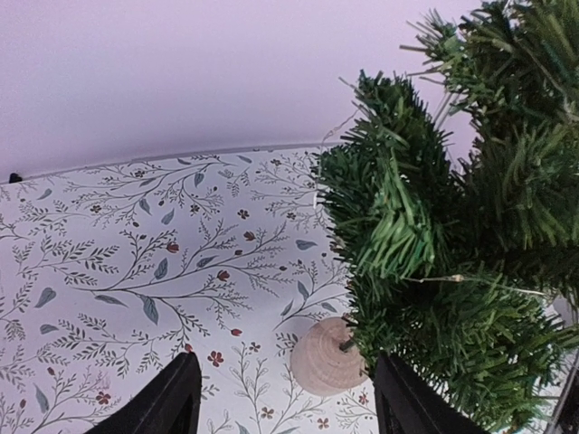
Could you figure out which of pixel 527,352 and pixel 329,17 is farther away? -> pixel 329,17
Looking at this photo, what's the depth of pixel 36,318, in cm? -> approximately 24.9 cm
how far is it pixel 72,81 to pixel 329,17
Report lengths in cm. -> approximately 40.1 cm
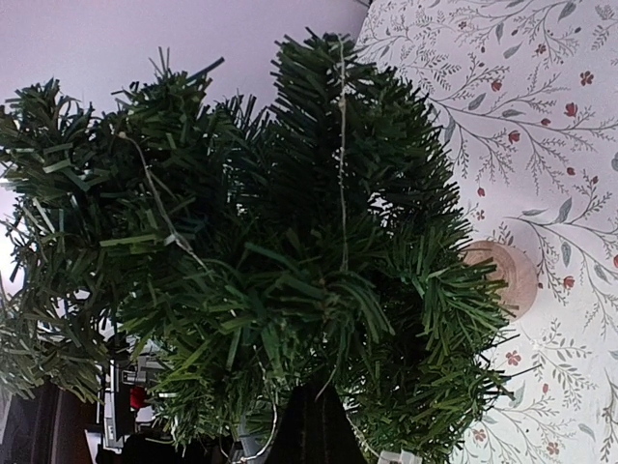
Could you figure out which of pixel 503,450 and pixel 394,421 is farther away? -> pixel 503,450
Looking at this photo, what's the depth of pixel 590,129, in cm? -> approximately 22.4 cm
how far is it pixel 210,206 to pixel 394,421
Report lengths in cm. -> approximately 11.9 cm
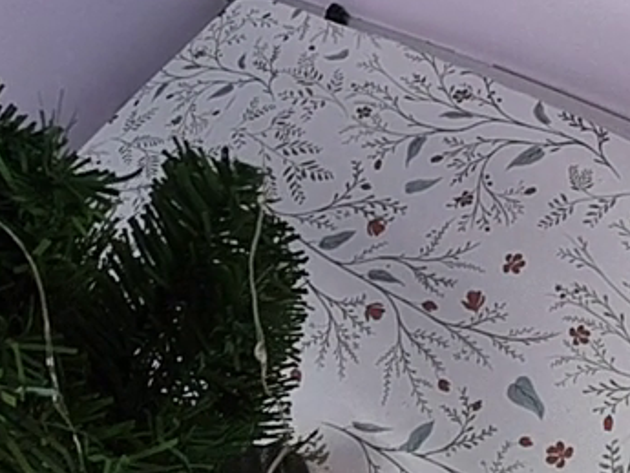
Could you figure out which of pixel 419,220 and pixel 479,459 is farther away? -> pixel 419,220
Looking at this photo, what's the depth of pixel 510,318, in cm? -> approximately 42.0 cm
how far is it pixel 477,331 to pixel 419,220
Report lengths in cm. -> approximately 10.7 cm
